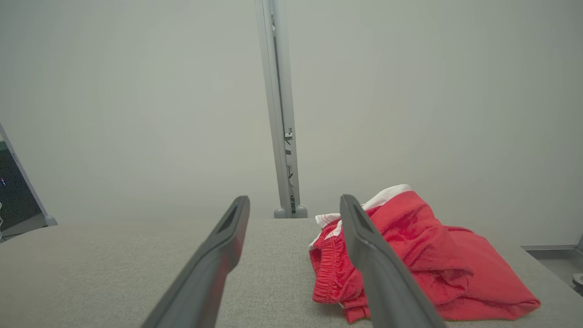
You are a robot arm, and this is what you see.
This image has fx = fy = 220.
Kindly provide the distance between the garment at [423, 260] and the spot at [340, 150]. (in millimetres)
481 mm.
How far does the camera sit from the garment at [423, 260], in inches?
9.0 in.
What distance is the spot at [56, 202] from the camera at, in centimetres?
84.0 cm.
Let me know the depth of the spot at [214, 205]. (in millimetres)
773 mm.
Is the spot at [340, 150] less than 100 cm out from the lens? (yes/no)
Yes.
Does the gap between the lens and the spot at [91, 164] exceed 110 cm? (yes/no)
No.
